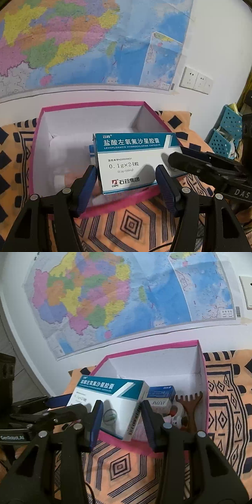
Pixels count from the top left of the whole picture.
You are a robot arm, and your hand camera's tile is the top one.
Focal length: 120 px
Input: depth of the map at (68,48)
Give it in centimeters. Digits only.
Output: 22
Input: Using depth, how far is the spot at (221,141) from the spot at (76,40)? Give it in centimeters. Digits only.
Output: 102
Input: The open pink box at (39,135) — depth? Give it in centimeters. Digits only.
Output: 20
